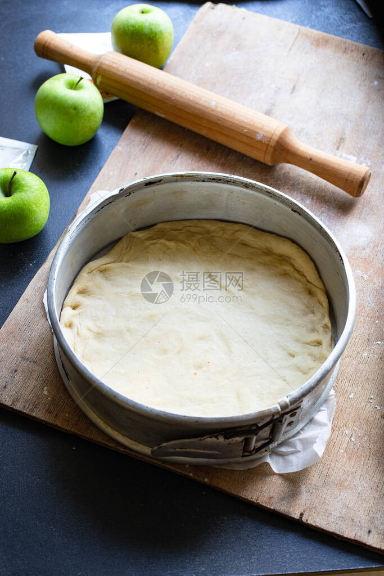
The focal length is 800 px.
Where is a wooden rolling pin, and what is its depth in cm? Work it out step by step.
Location: (202, 113)
Edges: (37, 39), (366, 184)
Size in the image = √((366 − 37)² + (184 − 39)²) = 360 px
Actual size ≈ 37.6 cm
Distance from the camera = focal length × actual size ÷ size in the image = 800 × 37.6 ÷ 360 = 83.6 cm
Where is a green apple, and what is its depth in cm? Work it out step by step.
Location: (69, 109)
Edges: (52, 77), (87, 141)
Size in the image = √((87 − 52)² + (141 − 77)²) = 73 px
Actual size ≈ 7.5 cm
Distance from the camera = focal length × actual size ÷ size in the image = 800 × 7.5 ÷ 73 = 82.2 cm
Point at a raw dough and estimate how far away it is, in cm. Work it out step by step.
Location: (200, 326)
Edges: (61, 316), (330, 324)
Size in the image = √((330 − 61)² + (324 − 316)²) = 269 px
Actual size ≈ 24.1 cm
Distance from the camera = focal length × actual size ÷ size in the image = 800 × 24.1 ÷ 269 = 71.7 cm
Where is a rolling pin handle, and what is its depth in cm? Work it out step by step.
Location: (321, 165)
Edges: (277, 143), (366, 185)
Size in the image = √((366 − 277)² + (185 − 143)²) = 98 px
Actual size ≈ 10.0 cm
Distance from the camera = focal length × actual size ÷ size in the image = 800 × 10.0 ÷ 98 = 81.6 cm
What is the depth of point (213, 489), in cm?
65.5
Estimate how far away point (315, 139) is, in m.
0.857
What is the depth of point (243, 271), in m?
0.754
